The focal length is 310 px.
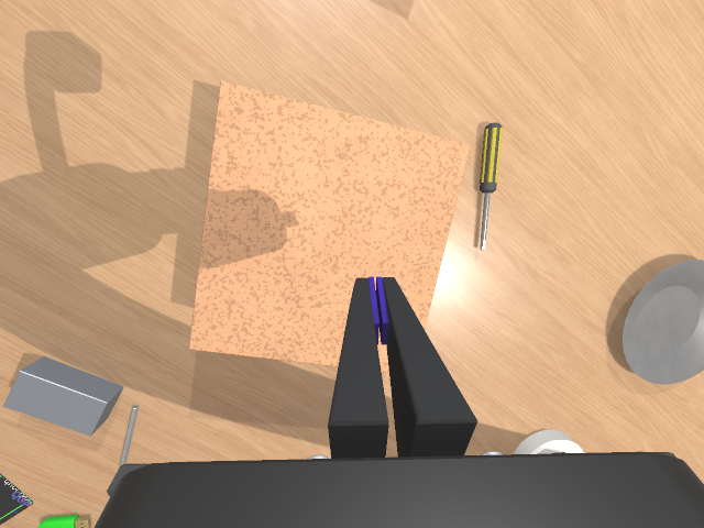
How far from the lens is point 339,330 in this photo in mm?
245

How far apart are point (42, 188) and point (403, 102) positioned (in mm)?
325

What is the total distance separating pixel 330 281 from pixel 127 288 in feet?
0.659

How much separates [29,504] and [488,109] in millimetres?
609

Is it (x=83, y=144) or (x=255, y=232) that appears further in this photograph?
(x=83, y=144)

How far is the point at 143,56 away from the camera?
0.838ft

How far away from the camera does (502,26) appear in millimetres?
288

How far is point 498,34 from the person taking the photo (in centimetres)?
28.9

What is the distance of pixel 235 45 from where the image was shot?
0.263 meters

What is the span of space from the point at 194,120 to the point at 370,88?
0.521ft

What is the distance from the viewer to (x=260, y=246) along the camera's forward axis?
8.85 inches

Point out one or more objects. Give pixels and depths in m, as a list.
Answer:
- block (63, 396): 0.274 m
- USB stick (66, 521): 0.316 m
- box (315, 223): 0.227 m
- screwdriver (490, 171): 0.297 m
- plate (668, 326): 0.375 m

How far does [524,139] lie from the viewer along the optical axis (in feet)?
1.020

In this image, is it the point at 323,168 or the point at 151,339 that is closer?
the point at 323,168

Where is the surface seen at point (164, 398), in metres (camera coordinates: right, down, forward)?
(-0.190, 0.137, 0.314)

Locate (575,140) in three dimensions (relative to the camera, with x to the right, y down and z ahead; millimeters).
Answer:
(231, -128, 318)

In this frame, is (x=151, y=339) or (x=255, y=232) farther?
(x=151, y=339)

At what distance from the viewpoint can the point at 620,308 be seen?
0.366 metres
